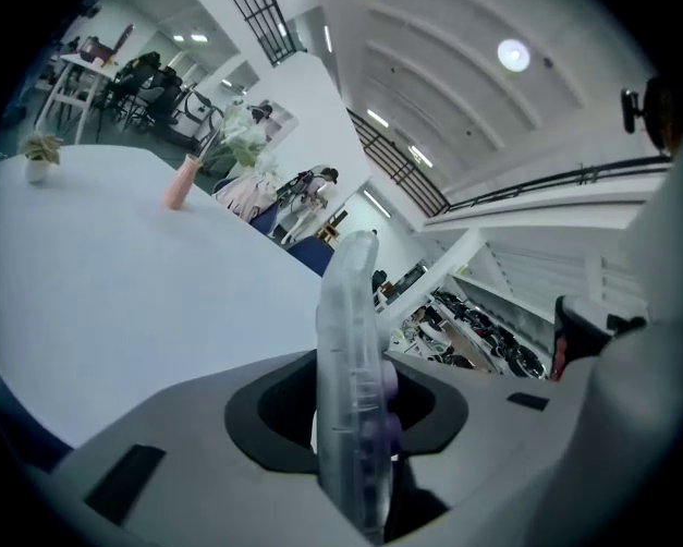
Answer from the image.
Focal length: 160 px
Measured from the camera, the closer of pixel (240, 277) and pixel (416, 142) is pixel (240, 277).
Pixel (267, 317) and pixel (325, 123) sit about 3.73 meters from each other.
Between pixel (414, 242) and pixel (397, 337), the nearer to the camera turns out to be pixel (397, 337).
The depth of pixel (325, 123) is 2.53 meters.
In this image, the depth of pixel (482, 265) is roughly 2.71 meters.
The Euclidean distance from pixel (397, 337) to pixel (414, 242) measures 3.88 meters.
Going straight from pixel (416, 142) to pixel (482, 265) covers 6.18 meters.
